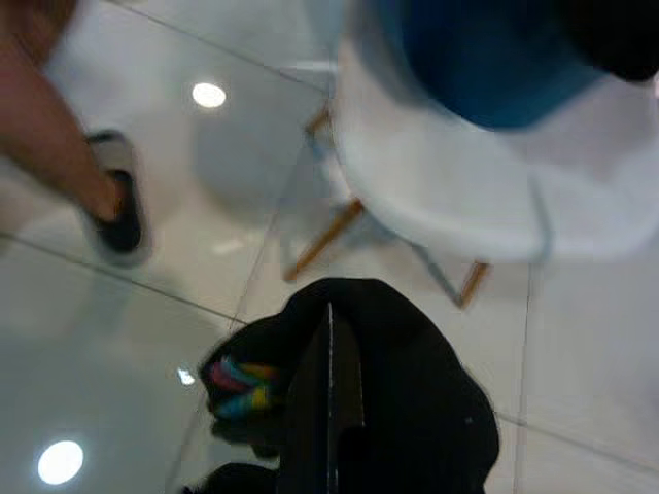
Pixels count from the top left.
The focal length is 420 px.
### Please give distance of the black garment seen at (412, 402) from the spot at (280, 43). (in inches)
40.7 inches

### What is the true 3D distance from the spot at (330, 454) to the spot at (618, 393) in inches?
41.3 inches

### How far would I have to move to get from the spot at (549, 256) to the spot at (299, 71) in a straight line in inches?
28.5 inches

